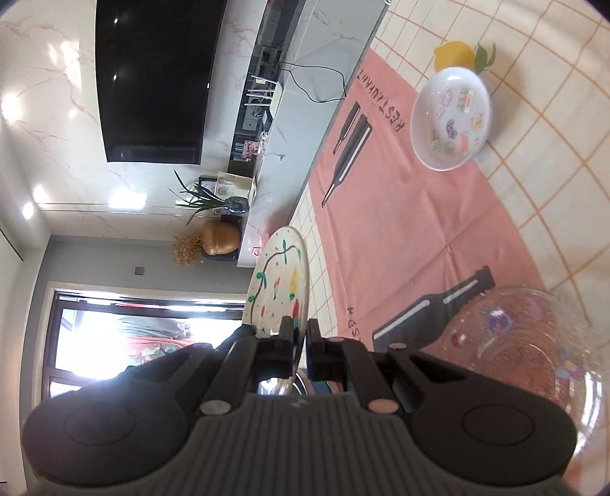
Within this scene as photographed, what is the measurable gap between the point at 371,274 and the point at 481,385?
0.914 ft

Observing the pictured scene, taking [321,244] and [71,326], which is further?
[71,326]

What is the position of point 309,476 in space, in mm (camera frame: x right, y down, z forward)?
(2, 36, 37)

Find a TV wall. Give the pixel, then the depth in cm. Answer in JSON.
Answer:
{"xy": [153, 77], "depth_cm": 116.7}

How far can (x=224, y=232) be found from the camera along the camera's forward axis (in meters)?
2.36

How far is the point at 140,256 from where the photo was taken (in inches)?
98.63

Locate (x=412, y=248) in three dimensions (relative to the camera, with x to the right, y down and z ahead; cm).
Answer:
(10.9, -0.8, 26.3)

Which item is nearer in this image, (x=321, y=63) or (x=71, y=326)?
(x=321, y=63)

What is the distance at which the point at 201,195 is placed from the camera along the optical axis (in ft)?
6.60

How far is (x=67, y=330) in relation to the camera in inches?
92.64

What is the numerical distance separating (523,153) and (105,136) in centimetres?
200.1

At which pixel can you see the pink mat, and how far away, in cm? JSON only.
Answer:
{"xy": [400, 229], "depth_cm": 28.1}

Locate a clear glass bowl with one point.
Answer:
(534, 344)

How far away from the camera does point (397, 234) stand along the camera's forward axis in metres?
0.29

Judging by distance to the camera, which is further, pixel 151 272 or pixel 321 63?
pixel 151 272

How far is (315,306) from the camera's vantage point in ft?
1.61

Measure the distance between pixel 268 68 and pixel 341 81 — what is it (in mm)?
424

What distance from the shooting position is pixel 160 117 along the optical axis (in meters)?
1.40

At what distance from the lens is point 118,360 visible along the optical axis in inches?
98.10

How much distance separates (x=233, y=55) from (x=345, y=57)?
61.3 centimetres
